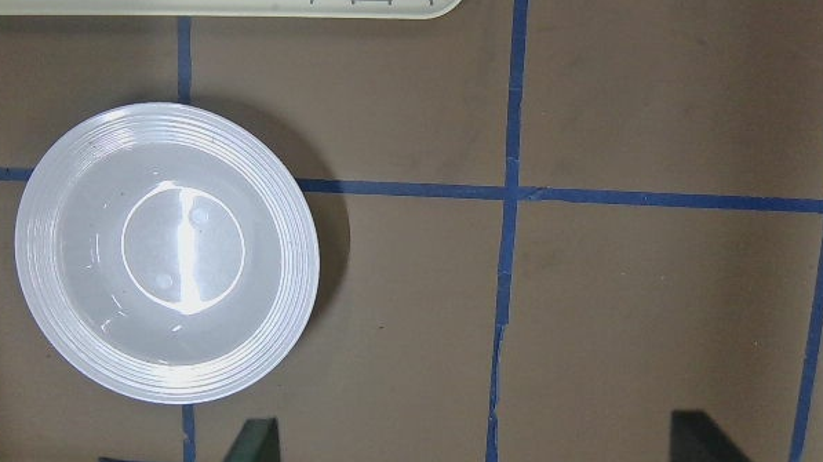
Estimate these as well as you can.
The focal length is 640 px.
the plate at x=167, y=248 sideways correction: left: 0.208 m
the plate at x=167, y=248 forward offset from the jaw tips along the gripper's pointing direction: 0.327 m
